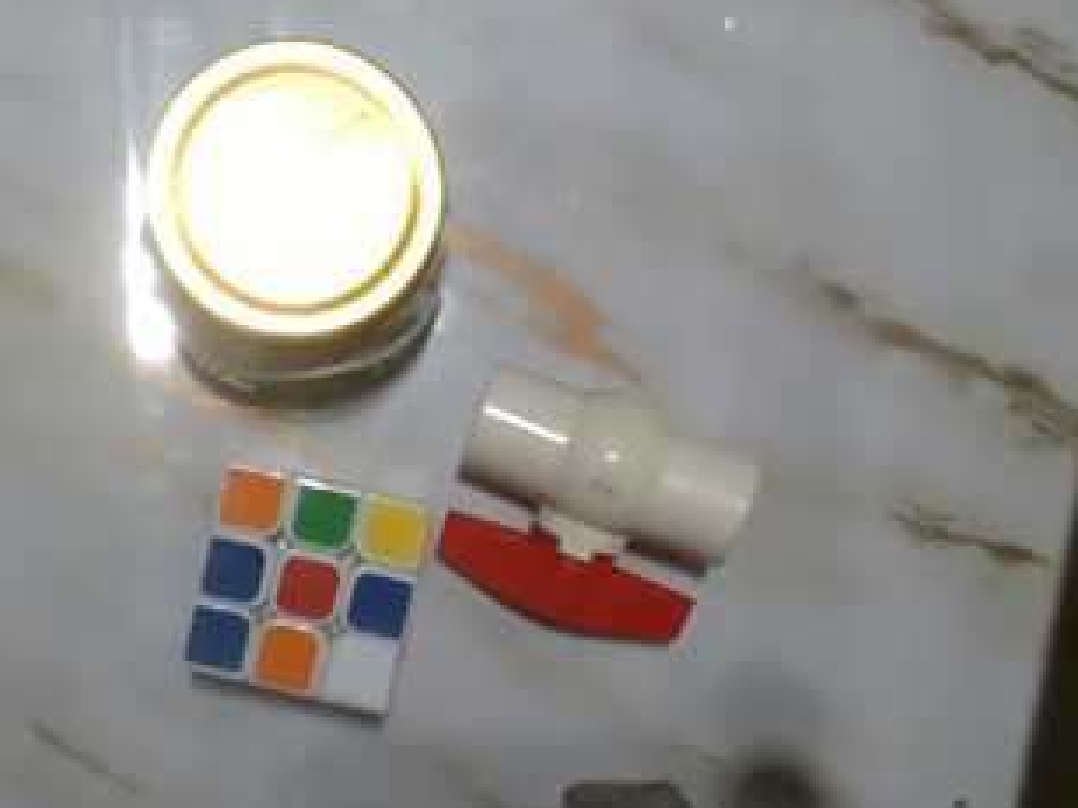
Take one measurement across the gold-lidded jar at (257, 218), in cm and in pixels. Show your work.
Real size ≈ 6.9 cm
Opposite edges: (148, 218), (442, 218)
Size in the image = 442 − 148 = 294 px
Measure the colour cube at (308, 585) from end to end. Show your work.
Real size ≈ 5.4 cm
Opposite edges: (283, 690), (333, 483)
Size in the image = √((333 − 283)² + (690 − 483)²) = 213 px
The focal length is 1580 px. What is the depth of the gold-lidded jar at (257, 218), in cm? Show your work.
Depth = focal length × real size / size in the image = 1580 × 6.9 / 294 = 37.1 cm
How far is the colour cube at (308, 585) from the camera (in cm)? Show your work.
Depth = focal length × real size / size in the image = 1580 × 5.4 / 213 = 40.1 cm
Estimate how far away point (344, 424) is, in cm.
45.6
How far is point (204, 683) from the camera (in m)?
0.45
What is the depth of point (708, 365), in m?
0.46
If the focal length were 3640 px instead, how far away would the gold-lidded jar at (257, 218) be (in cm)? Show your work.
Depth = focal length × real size / size in the image = 3640 × 6.9 / 294 = 85.4 cm
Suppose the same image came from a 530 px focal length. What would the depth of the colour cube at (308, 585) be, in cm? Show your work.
Depth = focal length × real size / size in the image = 530 × 5.4 / 213 = 13.4 cm
